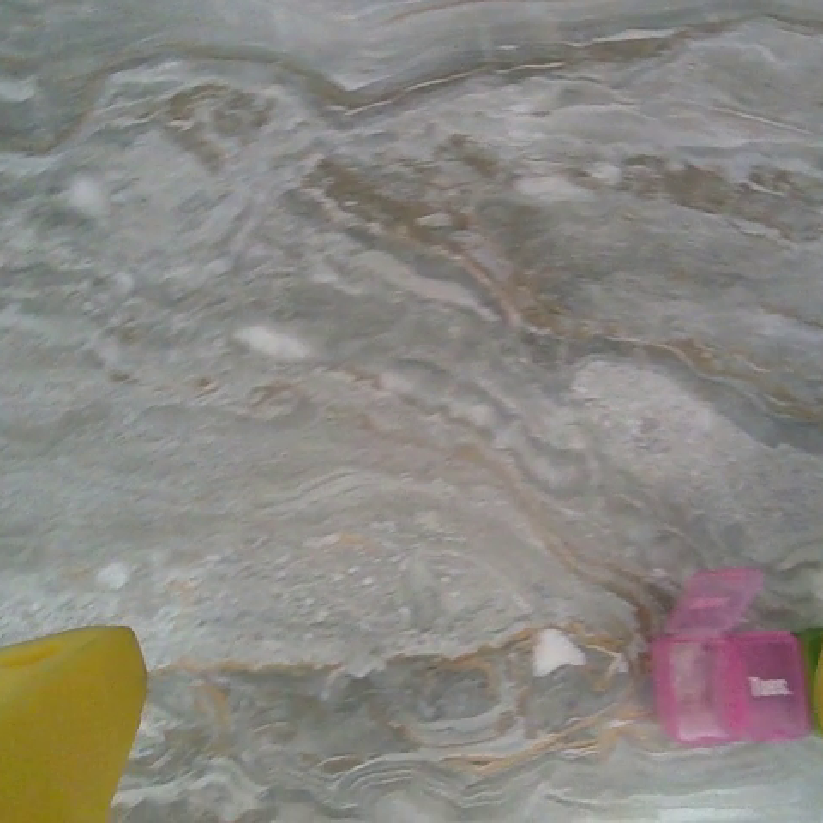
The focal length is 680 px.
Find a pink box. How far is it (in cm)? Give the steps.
Position in the image: (729, 686)
Endpoints: (719, 570), (736, 739)
Apparent size = √((736 - 719)² + (739 - 570)²) = 170 px
Physical size ≈ 6.6 cm
Depth = focal length · physical size / apparent size = 680 · 6.6 / 170 = 26.4 cm
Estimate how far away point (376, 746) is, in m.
0.259
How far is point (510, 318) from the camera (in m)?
0.316
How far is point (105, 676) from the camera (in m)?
0.084
